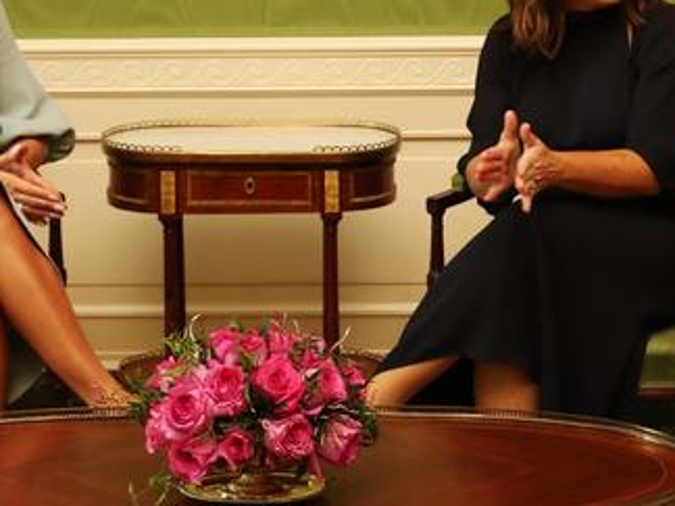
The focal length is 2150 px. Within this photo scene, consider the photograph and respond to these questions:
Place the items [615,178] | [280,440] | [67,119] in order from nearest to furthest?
[280,440], [615,178], [67,119]

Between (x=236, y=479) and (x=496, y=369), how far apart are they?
1.33 meters

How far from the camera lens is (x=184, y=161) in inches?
187

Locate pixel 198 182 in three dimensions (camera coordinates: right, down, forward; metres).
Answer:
(-0.31, -0.16, 4.78)

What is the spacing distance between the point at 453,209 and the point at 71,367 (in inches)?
58.4

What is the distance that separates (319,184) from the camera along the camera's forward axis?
15.6 ft

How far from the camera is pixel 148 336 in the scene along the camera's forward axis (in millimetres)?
5629

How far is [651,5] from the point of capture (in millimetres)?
4569

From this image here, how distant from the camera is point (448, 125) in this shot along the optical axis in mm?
5552

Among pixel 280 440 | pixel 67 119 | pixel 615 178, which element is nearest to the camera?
pixel 280 440

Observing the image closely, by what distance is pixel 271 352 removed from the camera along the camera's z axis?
10.1 feet

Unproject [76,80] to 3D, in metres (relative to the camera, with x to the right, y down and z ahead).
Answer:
(-0.67, -0.44, 5.50)

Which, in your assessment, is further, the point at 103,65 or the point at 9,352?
the point at 103,65

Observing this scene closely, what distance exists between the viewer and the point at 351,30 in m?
5.55

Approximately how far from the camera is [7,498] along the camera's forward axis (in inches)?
123

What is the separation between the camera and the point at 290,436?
304 centimetres

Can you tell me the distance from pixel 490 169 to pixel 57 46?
1.52 meters

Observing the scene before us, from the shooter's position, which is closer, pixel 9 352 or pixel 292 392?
pixel 292 392

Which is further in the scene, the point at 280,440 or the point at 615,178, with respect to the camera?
the point at 615,178

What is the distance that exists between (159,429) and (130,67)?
253cm

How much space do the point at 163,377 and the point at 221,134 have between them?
196cm

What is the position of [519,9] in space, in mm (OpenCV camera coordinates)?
(384, -514, 4528)

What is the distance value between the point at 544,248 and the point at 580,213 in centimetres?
11
